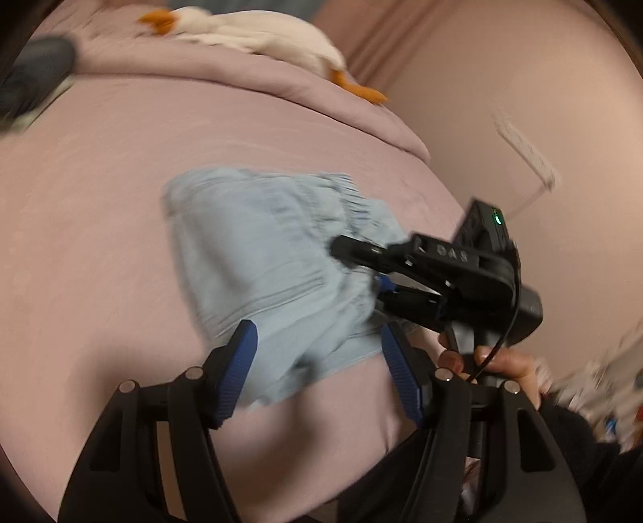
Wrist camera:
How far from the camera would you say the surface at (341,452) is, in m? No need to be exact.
Around 0.15m

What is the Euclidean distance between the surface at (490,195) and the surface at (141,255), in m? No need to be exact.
Around 1.28m

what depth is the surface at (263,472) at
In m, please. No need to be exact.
Around 0.11m

